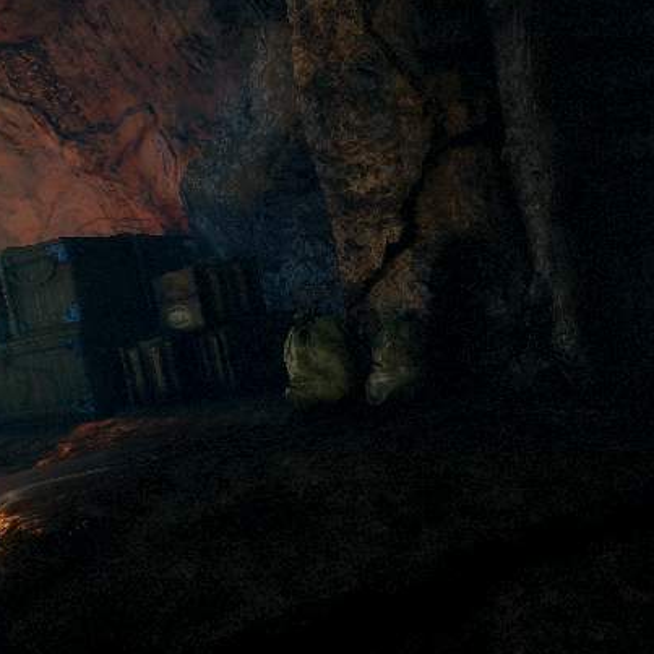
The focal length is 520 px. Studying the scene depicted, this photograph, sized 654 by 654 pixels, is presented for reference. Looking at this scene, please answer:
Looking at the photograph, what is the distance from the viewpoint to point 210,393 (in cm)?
527

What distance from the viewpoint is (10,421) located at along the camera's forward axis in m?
5.84

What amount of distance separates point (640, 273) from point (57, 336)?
5.25 m

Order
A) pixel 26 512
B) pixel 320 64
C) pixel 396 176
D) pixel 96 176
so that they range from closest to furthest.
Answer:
pixel 26 512 < pixel 396 176 < pixel 320 64 < pixel 96 176

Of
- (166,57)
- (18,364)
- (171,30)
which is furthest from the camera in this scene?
(166,57)

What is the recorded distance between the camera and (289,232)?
22.1ft

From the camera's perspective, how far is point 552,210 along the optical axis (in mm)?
2721

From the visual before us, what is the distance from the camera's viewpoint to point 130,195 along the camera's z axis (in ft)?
28.1

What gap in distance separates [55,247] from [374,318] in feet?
11.3

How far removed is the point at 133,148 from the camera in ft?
27.4

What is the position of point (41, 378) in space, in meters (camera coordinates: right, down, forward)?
(-2.87, 0.50, 5.59)

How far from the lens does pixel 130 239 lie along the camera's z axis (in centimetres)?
600

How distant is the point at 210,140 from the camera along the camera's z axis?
7.46m

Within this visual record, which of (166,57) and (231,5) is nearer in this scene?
(231,5)

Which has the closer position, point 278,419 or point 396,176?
point 396,176

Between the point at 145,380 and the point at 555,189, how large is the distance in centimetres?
418

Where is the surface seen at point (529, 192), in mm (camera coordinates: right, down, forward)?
(1155, -769, 2811)

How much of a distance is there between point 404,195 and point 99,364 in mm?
3751

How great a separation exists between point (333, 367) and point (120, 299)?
10.8 feet

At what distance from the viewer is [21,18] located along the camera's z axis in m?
6.54

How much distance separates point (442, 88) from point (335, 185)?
996 millimetres

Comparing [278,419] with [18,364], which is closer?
[278,419]

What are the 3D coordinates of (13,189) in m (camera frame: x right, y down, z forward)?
(-5.35, -2.42, 9.31)
